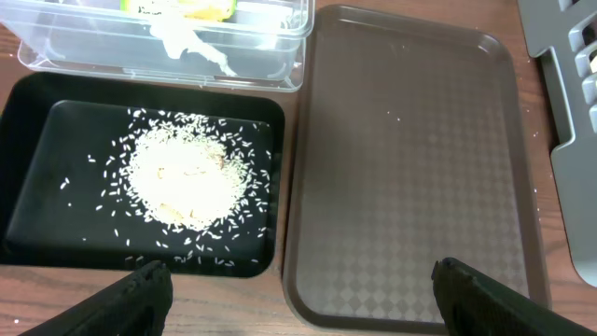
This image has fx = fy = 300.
How far from the camera would you say the spot at (157, 138) is? Answer in a sentence. The picture puts the spot at (157, 138) at a depth of 33.9 centimeters.
How much distance separates the camera from the spot at (367, 235)? Answer in a sentence. Judging by eye, the spot at (367, 235) is 34.0 centimeters from the camera.
i need the depth for the spot at (103, 140)
Answer in a sentence. Relative to the camera, the spot at (103, 140) sits at a depth of 32.9 centimeters.
Give me the range from the camera to the spot at (359, 224). Answer in a sentence. Relative to the camera, the spot at (359, 224) sits at a depth of 34.3 centimeters.
What's the depth of the spot at (343, 92) in this frame? Answer in a sentence. The range from the camera to the spot at (343, 92) is 39.1 centimeters.
Quick one: depth of the spot at (156, 174)? Answer in a sentence. The spot at (156, 174) appears at a camera distance of 32.4 centimeters.
Find out if the spot at (228, 62) is farther than 20 centimeters from the camera
Reply YES or NO. YES
